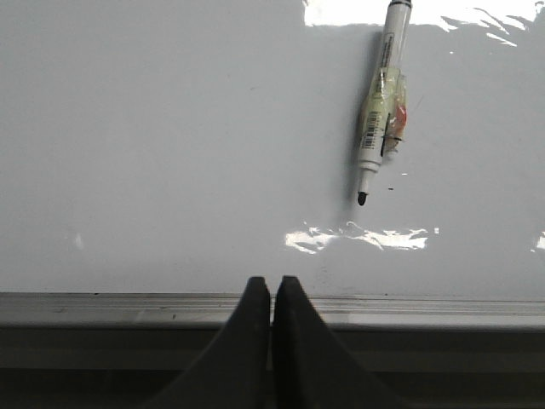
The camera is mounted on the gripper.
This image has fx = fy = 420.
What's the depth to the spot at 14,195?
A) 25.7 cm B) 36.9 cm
A
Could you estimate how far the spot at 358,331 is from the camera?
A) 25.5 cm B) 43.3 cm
A
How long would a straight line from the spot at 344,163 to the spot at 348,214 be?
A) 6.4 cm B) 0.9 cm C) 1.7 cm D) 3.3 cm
D
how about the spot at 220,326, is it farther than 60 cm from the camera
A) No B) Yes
A
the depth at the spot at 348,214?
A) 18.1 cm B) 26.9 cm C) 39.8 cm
B
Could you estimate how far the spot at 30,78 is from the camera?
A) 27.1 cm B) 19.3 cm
A
